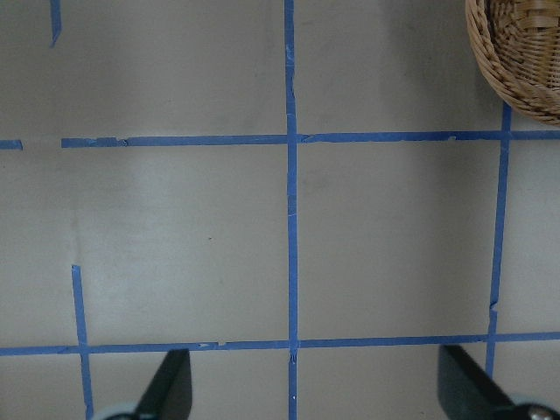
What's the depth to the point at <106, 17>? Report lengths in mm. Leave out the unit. 418
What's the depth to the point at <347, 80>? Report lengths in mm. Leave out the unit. 433
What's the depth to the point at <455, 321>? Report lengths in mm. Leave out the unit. 480
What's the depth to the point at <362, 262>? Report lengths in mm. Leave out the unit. 465
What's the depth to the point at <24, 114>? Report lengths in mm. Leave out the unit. 431
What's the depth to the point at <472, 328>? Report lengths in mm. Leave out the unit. 482
